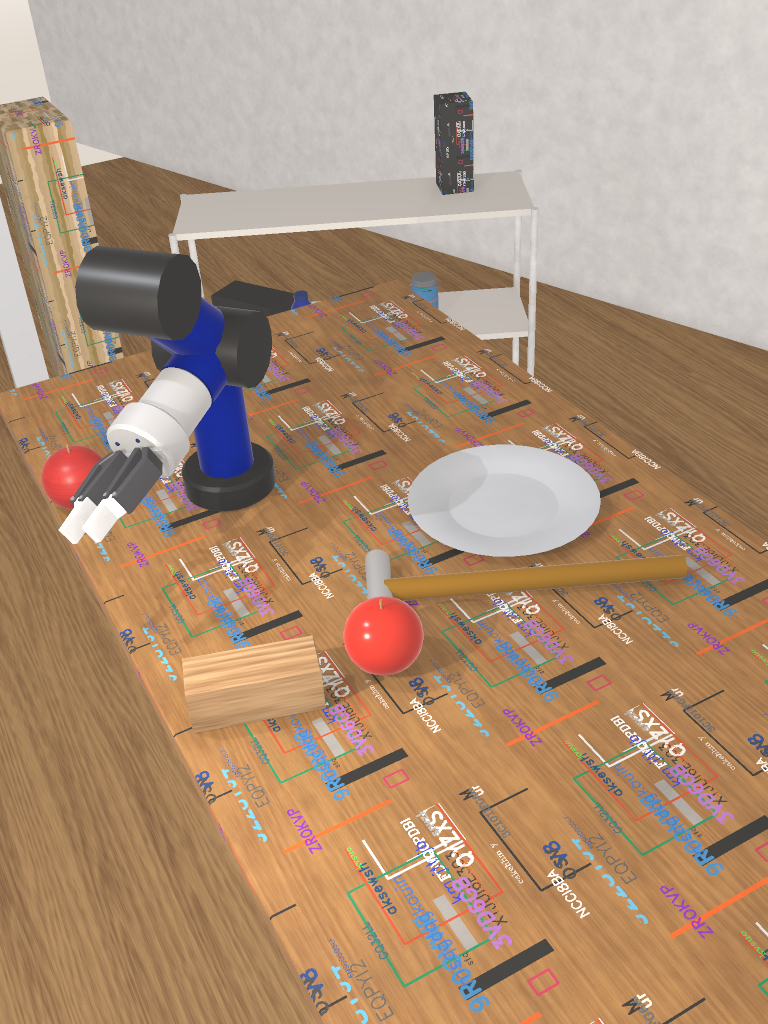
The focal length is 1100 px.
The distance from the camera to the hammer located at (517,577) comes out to 45.5 inches.
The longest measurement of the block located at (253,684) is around 4.9 inches.
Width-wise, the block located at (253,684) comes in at 2.7 inches.
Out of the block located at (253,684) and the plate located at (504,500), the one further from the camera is the plate.
